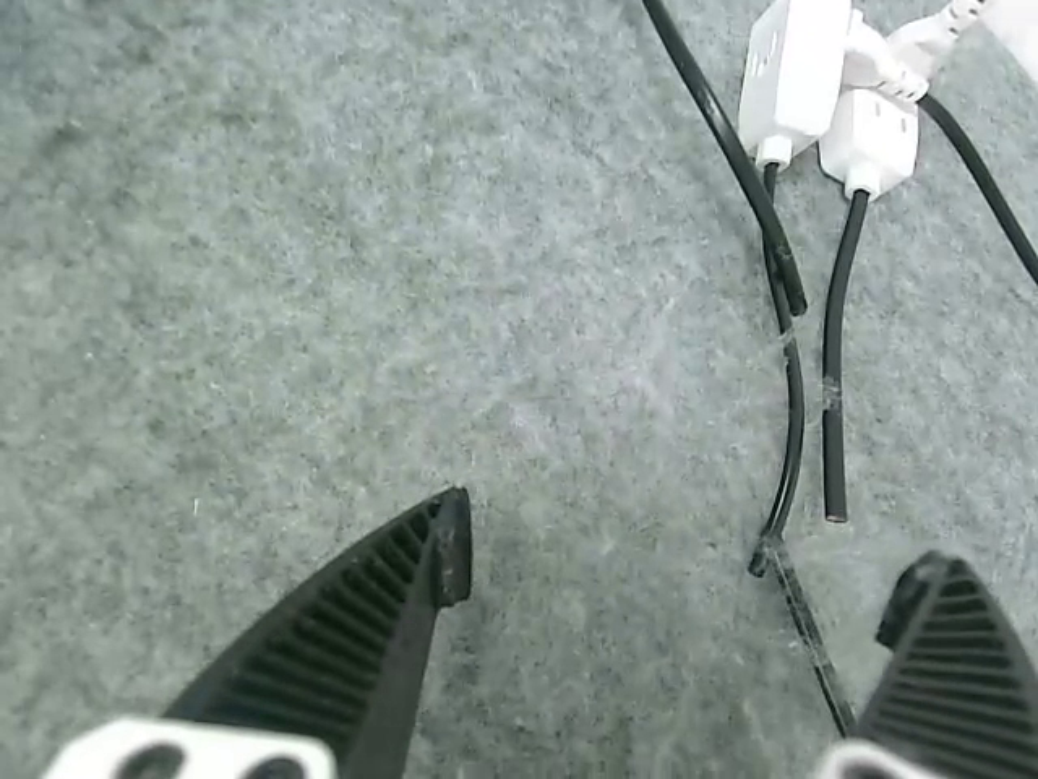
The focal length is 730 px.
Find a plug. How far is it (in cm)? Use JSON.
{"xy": [870, 145], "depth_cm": 23.3}
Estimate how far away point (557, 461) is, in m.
0.174
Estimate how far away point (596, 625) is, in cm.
16.6
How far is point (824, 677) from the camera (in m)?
0.183
